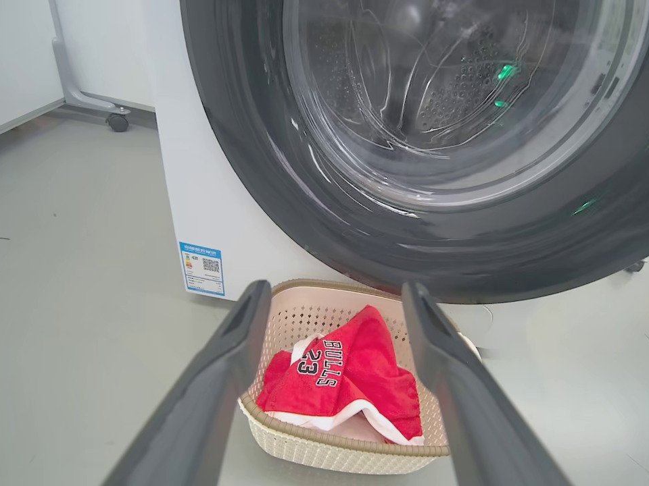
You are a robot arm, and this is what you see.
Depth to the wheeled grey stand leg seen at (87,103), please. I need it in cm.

98.2

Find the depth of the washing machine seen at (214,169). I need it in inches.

15.2

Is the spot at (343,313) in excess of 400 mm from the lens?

Yes.

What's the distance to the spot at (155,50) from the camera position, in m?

0.303

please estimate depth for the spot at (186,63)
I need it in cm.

31.0

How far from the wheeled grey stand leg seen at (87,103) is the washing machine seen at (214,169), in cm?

89.1

